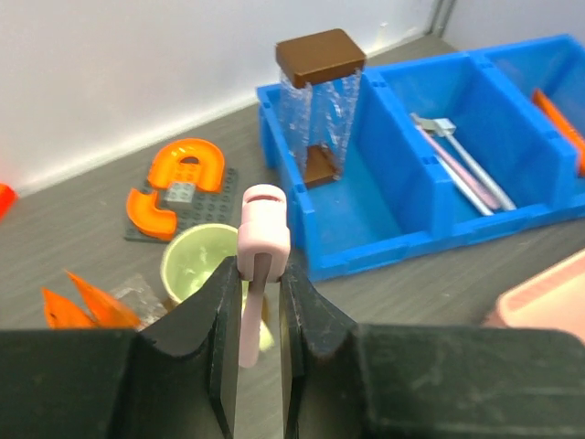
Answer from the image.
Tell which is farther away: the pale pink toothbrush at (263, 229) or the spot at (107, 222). spot at (107, 222)
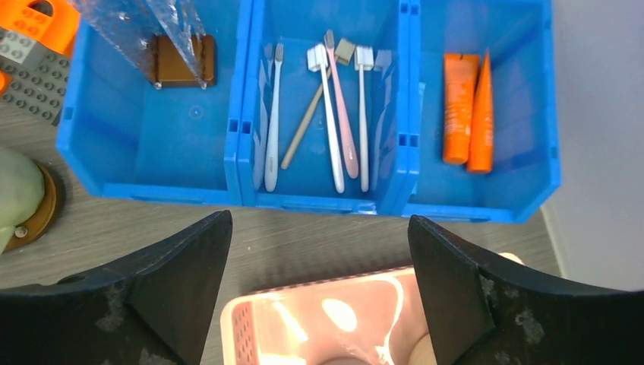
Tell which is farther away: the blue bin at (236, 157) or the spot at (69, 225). spot at (69, 225)
